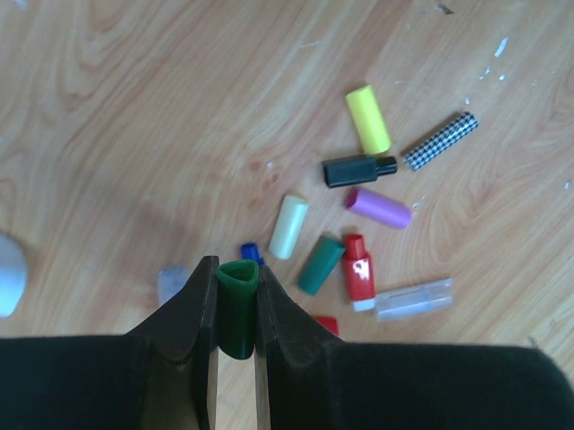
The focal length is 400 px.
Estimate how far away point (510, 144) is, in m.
0.194
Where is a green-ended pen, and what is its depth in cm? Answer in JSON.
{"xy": [238, 273], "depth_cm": 12.7}
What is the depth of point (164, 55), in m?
0.183
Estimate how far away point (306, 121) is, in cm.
19.2
